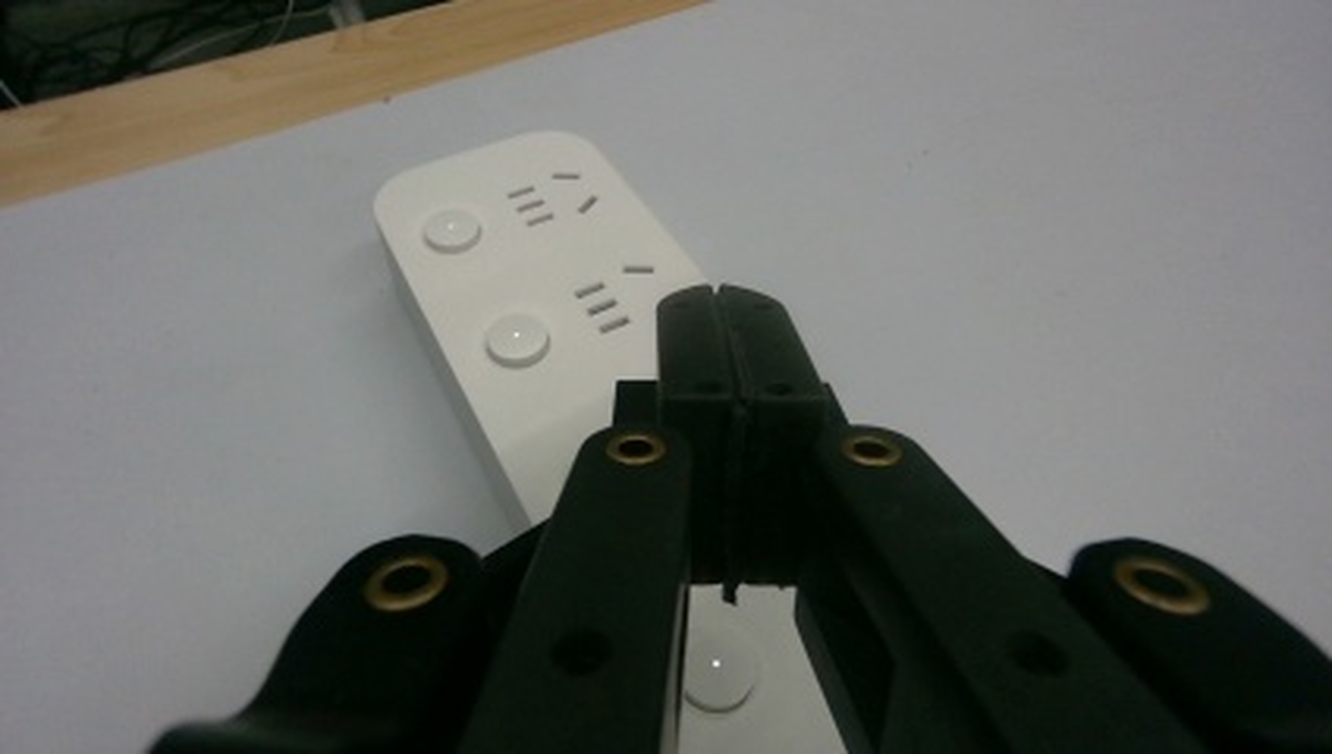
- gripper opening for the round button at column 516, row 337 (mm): 15
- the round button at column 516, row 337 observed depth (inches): 6.3
